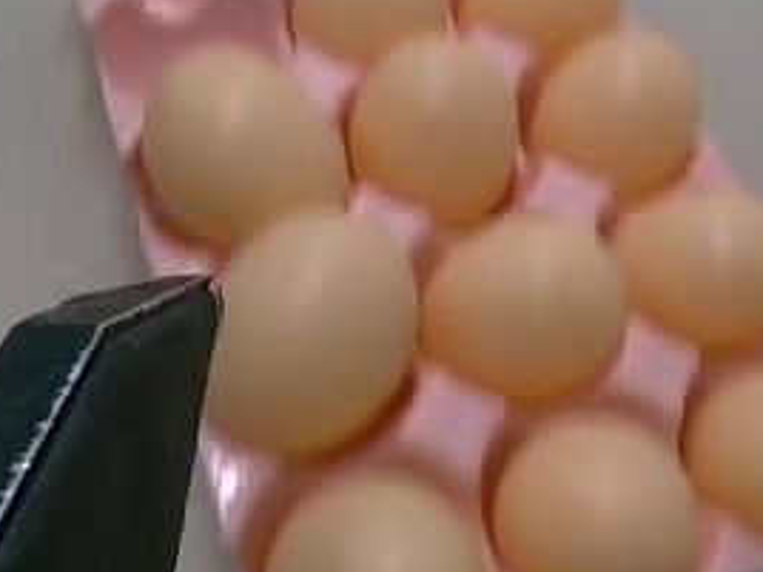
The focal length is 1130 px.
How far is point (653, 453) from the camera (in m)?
0.214
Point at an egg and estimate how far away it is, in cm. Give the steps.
Position in the image: (317, 322)
Edges: (298, 453), (332, 213)
Size in the image = sqrt((332 - 298)^2 + (453 - 213)^2) = 242 px
True size: about 4.6 cm
Distance from the camera = focal length * true size / size in the image = 1130 * 4.6 / 242 = 21.5 cm
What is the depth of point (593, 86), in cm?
27.1
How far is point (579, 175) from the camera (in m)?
0.267
